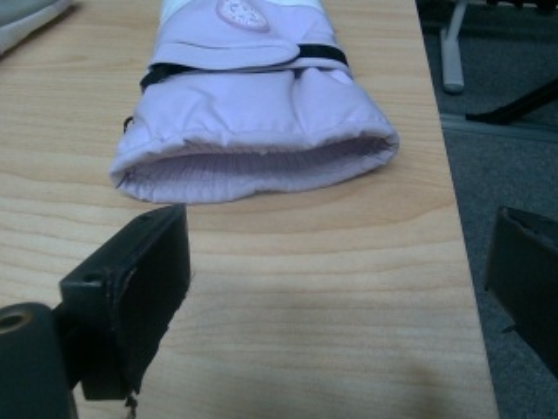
### Give me the depth of point (347, 290). Report lengths in centimetres.
Along the camera's viewing axis, point (347, 290) is 13.3 cm out.

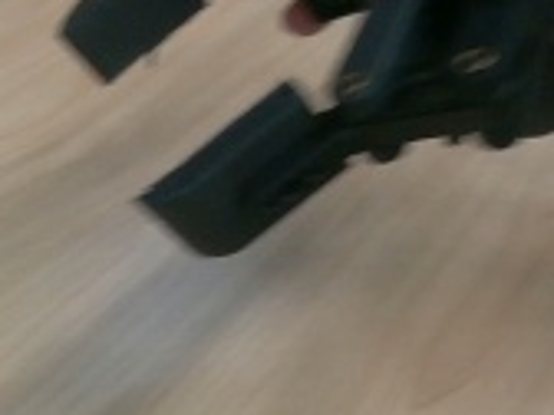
### Give me the depth of point (489, 235). Report lengths in centimetres.
Along the camera's viewing axis, point (489, 235) is 33.7 cm out.

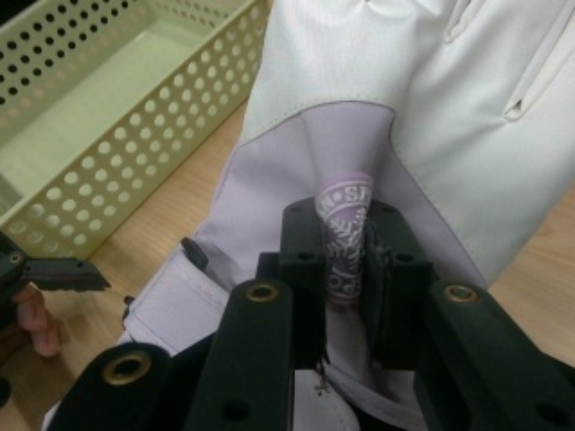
### Give me the depth of point (317, 228). Report lengths in centimetres.
Along the camera's viewing axis, point (317, 228) is 8.7 cm out.

